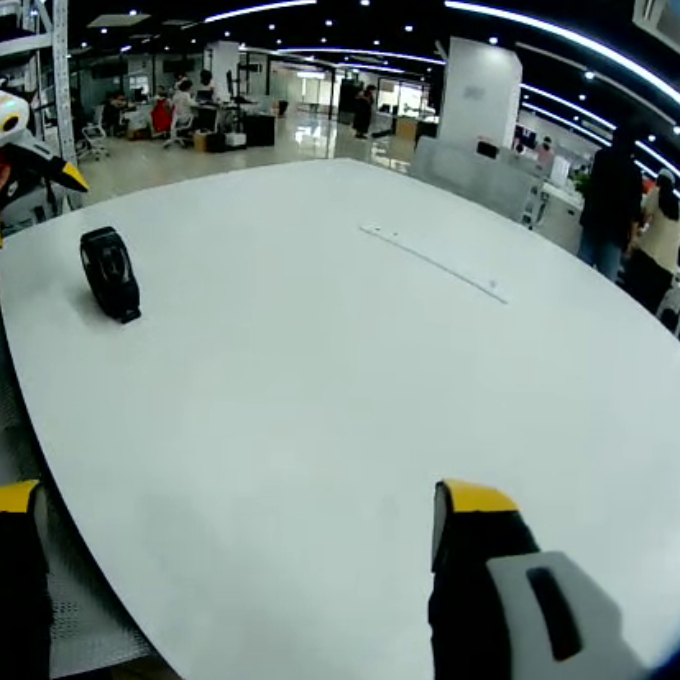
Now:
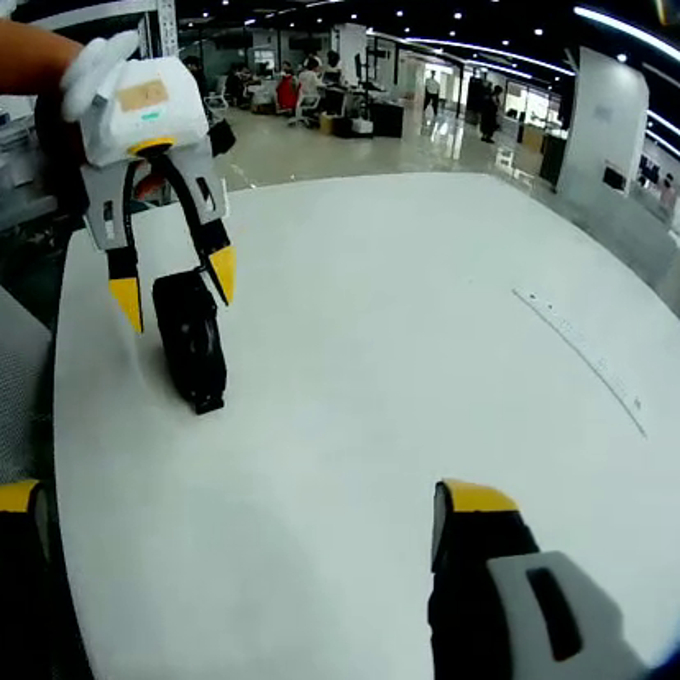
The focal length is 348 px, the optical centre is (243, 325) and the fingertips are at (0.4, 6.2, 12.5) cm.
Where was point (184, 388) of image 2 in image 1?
[110, 307]
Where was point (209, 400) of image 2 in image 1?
[129, 313]
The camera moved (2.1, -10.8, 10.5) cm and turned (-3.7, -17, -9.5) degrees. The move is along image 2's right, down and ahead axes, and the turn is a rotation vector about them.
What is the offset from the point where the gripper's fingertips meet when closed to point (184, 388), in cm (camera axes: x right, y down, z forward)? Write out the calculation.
Same point in image 1: (110, 307)
Lens distortion: small
With the camera's turn undone = (110, 307) rotated by (3.7, 17, 9.5) degrees = (225, 274)
Disparity in y = 274 − 388 = -114 px
Pixels from centre = 274 − 325 = -51 px
Depth = (focal length × move down − pixels from centre × move ahead) / disparity = (348 × (-10.8) − (-51) × 10.5) / (-114) = (-3758.4 − (-535.5)) / (-114) = -3222.9 / (-114) = 28.3 cm
Right of the camera ≈ -4.9 cm
Down from the camera ≈ 5.2 cm
From the fingertips = (right, down, depth) − fingertips = (-4.9, 5.2, 28.3) − (0.4, 6.2, 12.5) = (-5.3, -1.0, 15.8) cm
Between the fingers? no
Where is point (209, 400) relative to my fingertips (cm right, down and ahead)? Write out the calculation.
Same point in image 1: (129, 313)
Lens distortion: small
With the camera's turn undone = (129, 313) rotated by (3.7, 17, 9.5) degrees = (241, 282)
Disparity in y = 282 − 400 = -118 px
Pixels from centre = 282 − 325 = -43 px
Depth = (focal length × move down − pixels from centre × move ahead) / disparity = (348 × (-10.8) − (-43) × 10.5) / (-118) = (-3758.4 − (-451.5)) / (-118) = -3306.9 / (-118) = 28.0 cm
Right of the camera = (x − centre x) × depth / focal length = (209 − 243) × 28.0 / 348 = -2.7 cm
Down from the camera = (y − centre y) × depth / focal length = (400 − 325) × 28.0 / 348 = 6.0 cm
From the fingertips = (right, down, depth) − fingertips = (-2.7, 6.0, 28.0) − (0.4, 6.2, 12.5) = (-3.1, -0.2, 15.5) cm
Between the fingers? no
